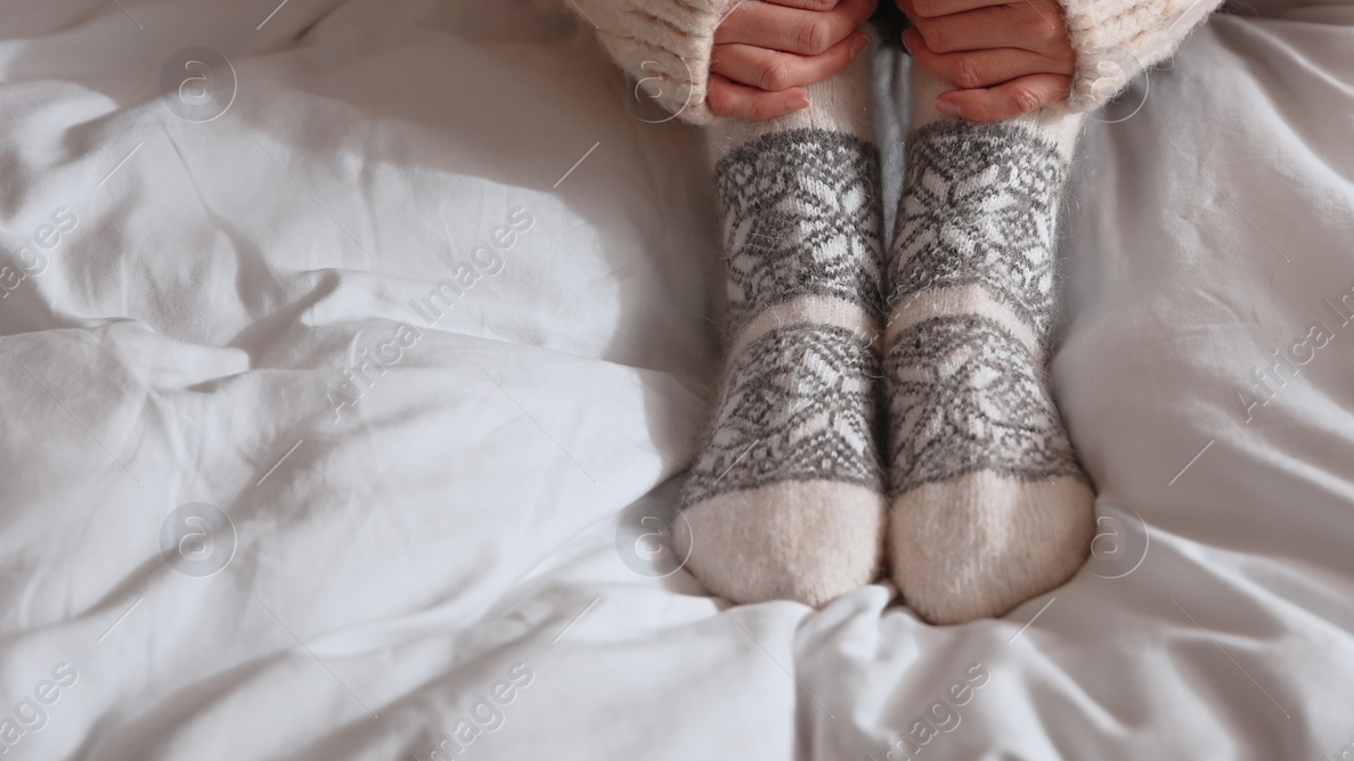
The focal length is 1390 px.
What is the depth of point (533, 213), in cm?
68.2
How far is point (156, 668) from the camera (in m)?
0.496
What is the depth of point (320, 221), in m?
0.658
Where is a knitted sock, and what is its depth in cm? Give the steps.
Location: (796, 358)
Opposite edges: (779, 598), (817, 84)
Span in the image = √((817 − 779)² + (598 − 84)²) = 515 px
Actual span ≈ 24.0 cm
Distance from the camera = focal length × actual span / span in the image = 1390 × 24.0 / 515 = 64.8 cm
